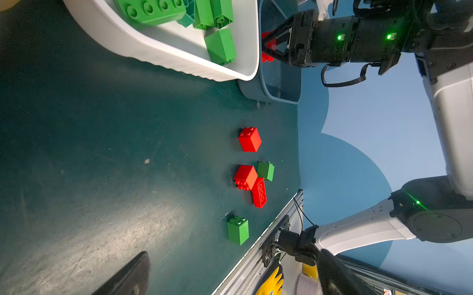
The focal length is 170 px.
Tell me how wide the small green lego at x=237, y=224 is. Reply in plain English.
I'd estimate 43 millimeters.
